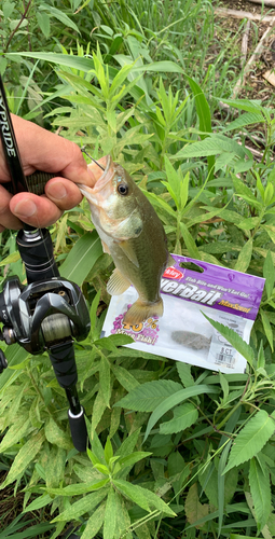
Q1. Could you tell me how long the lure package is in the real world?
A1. around 17.6 cm

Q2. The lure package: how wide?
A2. around 12.5 cm

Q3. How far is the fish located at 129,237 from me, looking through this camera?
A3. around 47.2 cm

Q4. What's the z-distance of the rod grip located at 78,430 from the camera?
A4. around 50.9 cm

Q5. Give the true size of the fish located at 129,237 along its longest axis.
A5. around 16.0 cm

